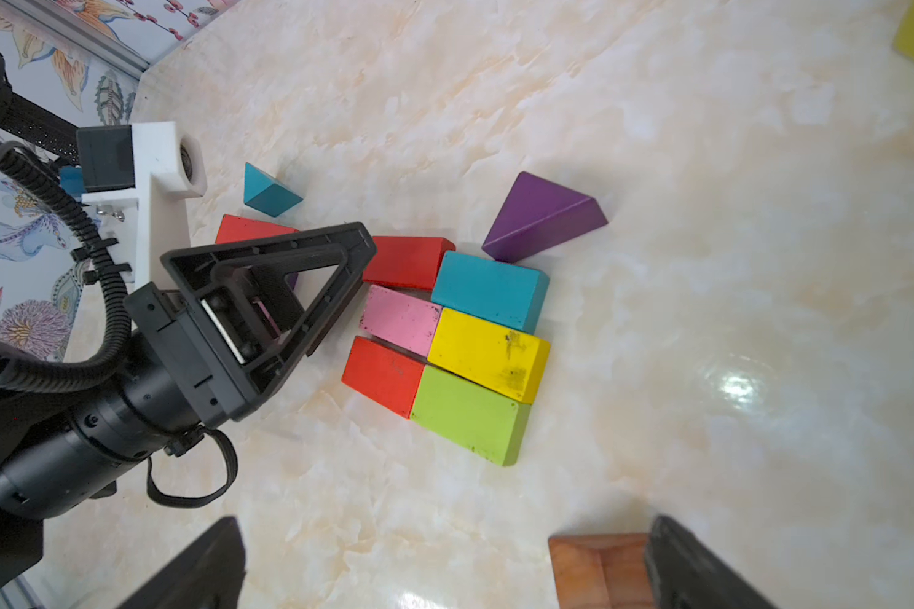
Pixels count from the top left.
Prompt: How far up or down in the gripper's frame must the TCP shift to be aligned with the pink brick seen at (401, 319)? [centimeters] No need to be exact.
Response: It's 3 centimeters down in the gripper's frame.

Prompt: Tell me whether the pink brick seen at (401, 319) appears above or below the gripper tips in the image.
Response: The pink brick seen at (401, 319) appears above the gripper tips in the image.

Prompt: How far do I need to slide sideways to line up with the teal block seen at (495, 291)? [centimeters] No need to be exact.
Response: That's 3 centimeters right.

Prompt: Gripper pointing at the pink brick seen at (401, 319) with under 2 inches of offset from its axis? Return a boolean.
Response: true

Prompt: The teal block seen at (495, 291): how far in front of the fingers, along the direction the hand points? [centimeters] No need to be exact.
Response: 14 centimeters more.

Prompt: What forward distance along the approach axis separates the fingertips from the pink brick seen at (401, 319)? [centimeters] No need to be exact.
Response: I'd say 16 centimeters.

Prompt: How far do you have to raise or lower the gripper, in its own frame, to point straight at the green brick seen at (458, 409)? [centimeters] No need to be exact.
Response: You'd move 5 centimeters down.

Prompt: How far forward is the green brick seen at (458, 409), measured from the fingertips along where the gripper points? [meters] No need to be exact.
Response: About 0.11 meters.

